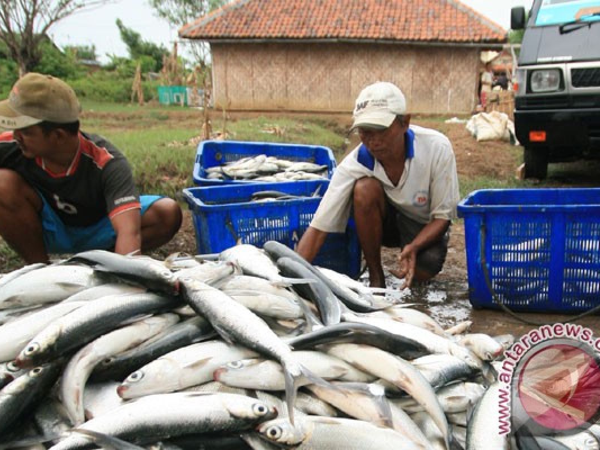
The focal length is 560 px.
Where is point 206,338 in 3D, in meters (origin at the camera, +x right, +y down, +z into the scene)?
(-0.39, 0.48, 2.31)

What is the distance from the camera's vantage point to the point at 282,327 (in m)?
2.45

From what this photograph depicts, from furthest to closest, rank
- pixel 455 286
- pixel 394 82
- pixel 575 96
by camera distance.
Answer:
pixel 394 82 > pixel 575 96 > pixel 455 286

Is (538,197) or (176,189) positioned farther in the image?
(176,189)

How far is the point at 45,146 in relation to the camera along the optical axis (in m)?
3.61

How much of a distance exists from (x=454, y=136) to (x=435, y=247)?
10.3 metres

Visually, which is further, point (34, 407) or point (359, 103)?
point (359, 103)

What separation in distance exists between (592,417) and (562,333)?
13.7 inches

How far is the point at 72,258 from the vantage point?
8.64 feet

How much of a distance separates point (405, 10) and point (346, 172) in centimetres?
2112

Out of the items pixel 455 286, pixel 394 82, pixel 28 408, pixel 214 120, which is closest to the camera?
pixel 28 408

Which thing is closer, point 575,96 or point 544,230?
point 544,230

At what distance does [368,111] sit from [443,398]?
2.08m

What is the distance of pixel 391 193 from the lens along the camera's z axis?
4.15 metres

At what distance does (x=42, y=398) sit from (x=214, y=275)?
912 millimetres

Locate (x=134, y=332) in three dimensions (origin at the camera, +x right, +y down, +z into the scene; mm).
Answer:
(-663, 430, 2207)

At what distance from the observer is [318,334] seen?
2.17 metres

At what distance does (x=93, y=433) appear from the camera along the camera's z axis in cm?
168

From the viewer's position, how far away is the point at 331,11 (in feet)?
75.0

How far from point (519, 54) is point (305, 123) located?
32.6 ft

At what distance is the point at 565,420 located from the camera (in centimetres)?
208

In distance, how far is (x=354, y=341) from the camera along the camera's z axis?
2.21 metres

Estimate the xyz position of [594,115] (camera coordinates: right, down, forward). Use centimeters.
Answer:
(349, -130, 665)
